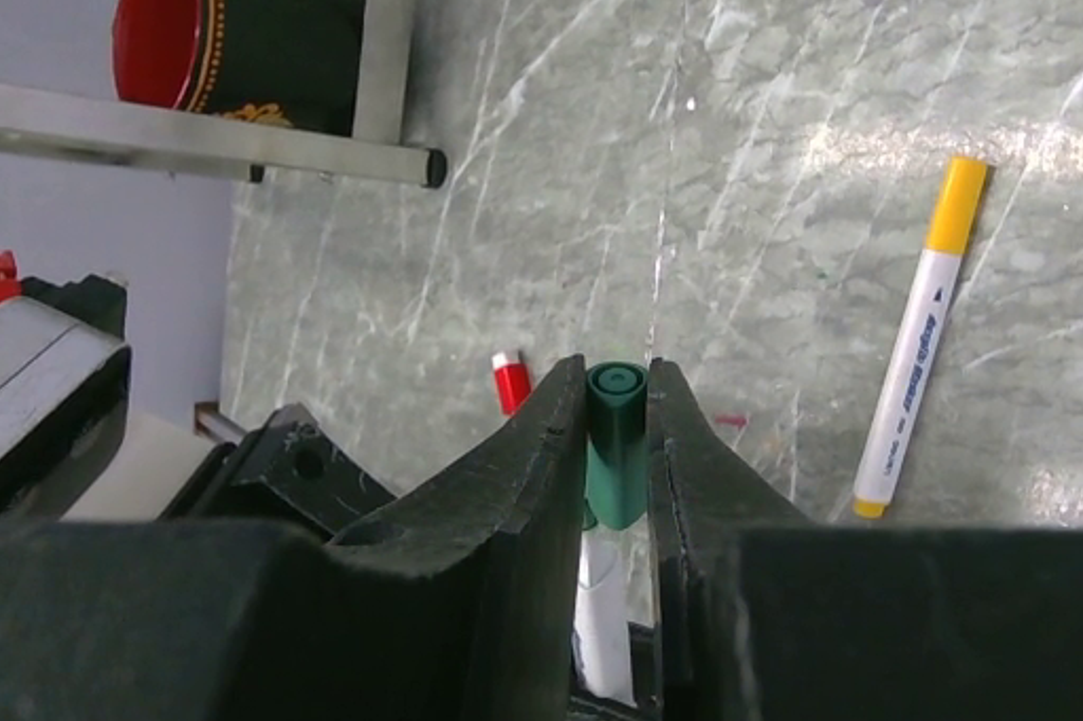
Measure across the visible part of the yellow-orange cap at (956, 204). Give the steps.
Physical size ≈ 2.9 cm
Edge pixels: (943, 251), (969, 159)
Apparent size = sqrt((969 - 943)^2 + (251 - 159)^2) = 96 px
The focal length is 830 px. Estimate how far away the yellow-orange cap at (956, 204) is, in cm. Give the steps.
Distance = focal length * physical size / apparent size = 830 * 2.9 / 96 = 25.1 cm
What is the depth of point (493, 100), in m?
0.444
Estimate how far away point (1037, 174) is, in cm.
25.0
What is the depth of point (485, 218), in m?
0.447
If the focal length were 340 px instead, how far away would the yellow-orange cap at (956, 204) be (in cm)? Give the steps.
Distance = focal length * physical size / apparent size = 340 * 2.9 / 96 = 10.3 cm
